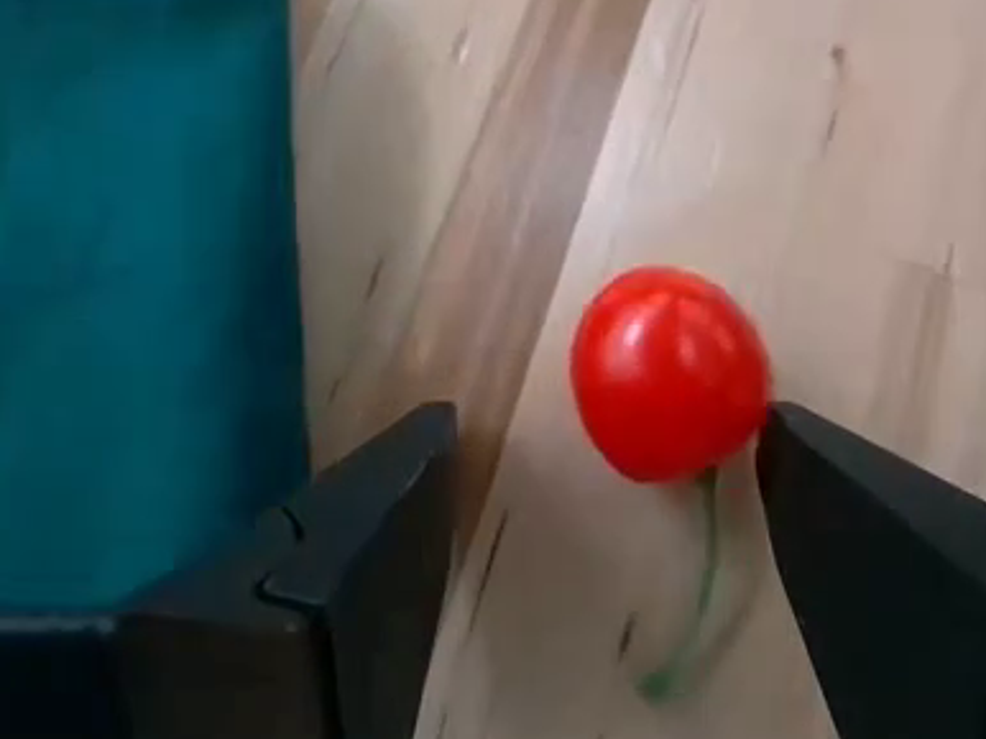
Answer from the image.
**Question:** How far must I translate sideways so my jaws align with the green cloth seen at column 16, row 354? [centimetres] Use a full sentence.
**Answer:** The left-right offset of the green cloth seen at column 16, row 354 with respect to the end effector is 7.1 cm left.

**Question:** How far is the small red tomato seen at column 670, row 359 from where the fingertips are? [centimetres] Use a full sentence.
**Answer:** The small red tomato seen at column 670, row 359 sits 1.6 cm from the gripper's fingertips.

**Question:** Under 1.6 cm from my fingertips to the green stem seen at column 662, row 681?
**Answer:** No.

